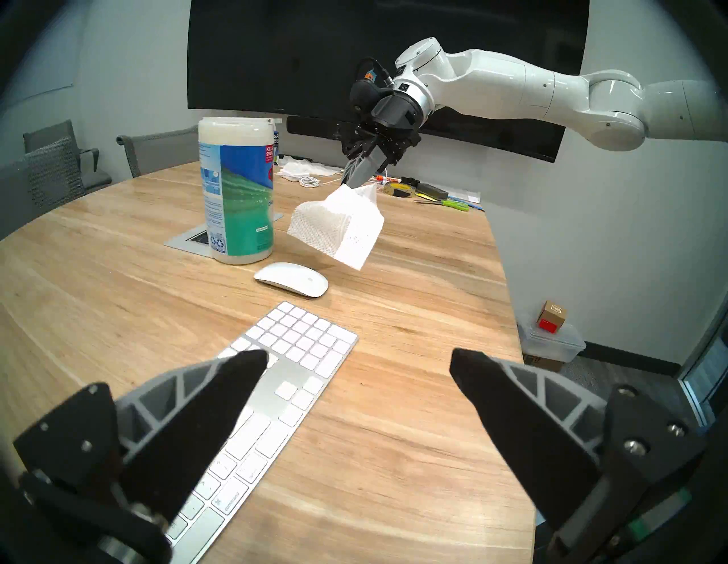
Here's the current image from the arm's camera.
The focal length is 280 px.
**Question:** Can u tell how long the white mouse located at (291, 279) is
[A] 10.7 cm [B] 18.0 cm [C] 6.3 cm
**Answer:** A

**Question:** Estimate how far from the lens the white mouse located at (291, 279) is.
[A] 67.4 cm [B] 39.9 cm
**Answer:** B

